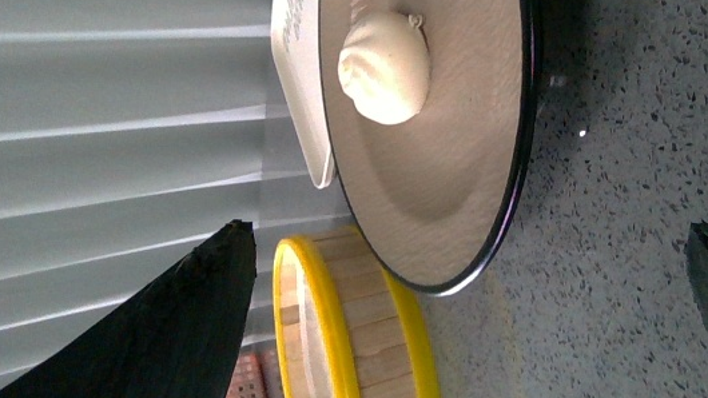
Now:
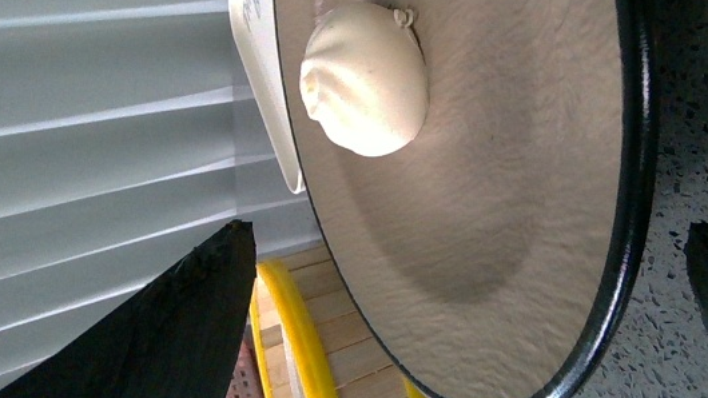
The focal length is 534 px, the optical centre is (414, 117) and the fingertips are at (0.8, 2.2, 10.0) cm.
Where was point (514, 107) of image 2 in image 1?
[484, 75]
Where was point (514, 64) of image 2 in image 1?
[485, 46]
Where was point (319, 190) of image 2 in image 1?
[346, 160]
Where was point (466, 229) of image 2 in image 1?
[452, 171]
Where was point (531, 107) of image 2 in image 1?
[493, 73]
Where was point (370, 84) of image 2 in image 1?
[389, 64]
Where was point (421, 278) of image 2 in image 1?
[418, 213]
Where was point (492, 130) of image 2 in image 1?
[471, 94]
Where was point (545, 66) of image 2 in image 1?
[502, 43]
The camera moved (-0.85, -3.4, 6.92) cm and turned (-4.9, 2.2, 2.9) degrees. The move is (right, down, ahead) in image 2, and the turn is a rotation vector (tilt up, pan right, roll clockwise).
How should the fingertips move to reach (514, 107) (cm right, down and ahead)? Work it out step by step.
In image 1: (484, 75)
Lens distortion: small
Without the rotation = (484, 75) rotated by (4.9, -2.2, -2.9) degrees = (460, 26)
Parallax in y = 26 − 107 = -81 px
Pixels from centre = 26 − 117 = -91 px
Depth = (focal length × move down − pixels from centre × move ahead) ÷ parallax = (534 × (-3.4) − (-91) × 6.92) ÷ (-81) = (-1815.6 − (-629.72)) ÷ (-81) = -1185.88 ÷ (-81) = 14.6 cm
Right of the camera = (x − centre x) × depth ÷ focal length = (514 − 414) × 14.6 ÷ 534 = 2.7 cm
Down from the camera = (y − centre y) × depth ÷ focal length = (107 − 117) × 14.6 ÷ 534 = -0.3 cm
Offset = (right, down, depth) − fingertips = (2.7, -0.3, 14.6) − (0.8, 2.2, 10.0) = (1.9, -2.5, 4.6) cm
Between the fingers? no
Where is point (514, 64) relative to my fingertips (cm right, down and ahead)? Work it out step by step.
In image 1: (485, 46)
Lens distortion: small
Without the rotation = (485, 46) rotated by (4.9, -2.2, -2.9) degrees = (460, -4)
Parallax in y = -4 − 64 = -68 px
Pixels from centre = -4 − 117 = -121 px
Depth = (focal length × move down − pixels from centre × move ahead) ÷ parallax = (534 × (-3.4) − (-121) × 6.92) ÷ (-68) = (-1815.6 − (-837.32)) ÷ (-68) = -978.28 ÷ (-68) = 14.4 cm
Right of the camera = (x − centre x) × depth ÷ focal length = (514 − 414) × 14.4 ÷ 534 = 2.7 cm
Down from the camera = (y − centre y) × depth ÷ focal length = (64 − 117) × 14.4 ÷ 534 = -1.4 cm
Offset = (right, down, depth) − fingertips = (2.7, -1.4, 14.4) − (0.8, 2.2, 10.0) = (1.9, -3.6, 4.4) cm
Between the fingers? no
